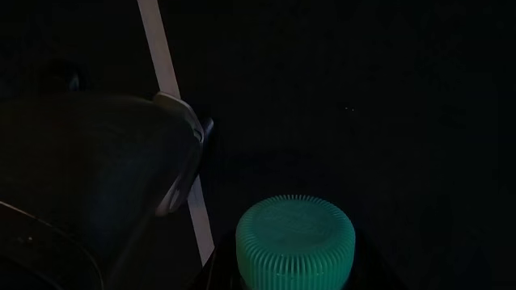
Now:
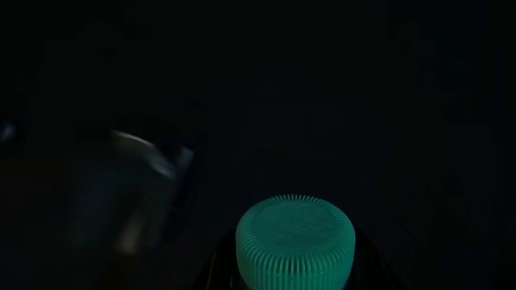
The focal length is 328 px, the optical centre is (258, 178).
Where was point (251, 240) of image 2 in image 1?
on the gripper
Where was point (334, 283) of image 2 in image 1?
on the gripper
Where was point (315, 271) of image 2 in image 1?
on the gripper
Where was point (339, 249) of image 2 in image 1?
on the gripper
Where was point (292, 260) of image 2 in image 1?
on the gripper
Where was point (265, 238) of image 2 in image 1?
on the gripper
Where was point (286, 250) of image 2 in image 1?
on the gripper
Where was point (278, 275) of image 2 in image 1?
on the gripper
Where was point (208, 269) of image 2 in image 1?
on the gripper
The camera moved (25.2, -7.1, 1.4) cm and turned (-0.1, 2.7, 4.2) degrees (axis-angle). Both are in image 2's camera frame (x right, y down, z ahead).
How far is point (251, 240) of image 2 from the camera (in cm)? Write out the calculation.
Match in image 1: it moves with the camera, so can't triangulate
Depth by eye ≈ 7.3 cm
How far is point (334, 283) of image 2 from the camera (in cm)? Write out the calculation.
Match in image 1: it moves with the camera, so can't triangulate
Depth by eye ≈ 7.4 cm
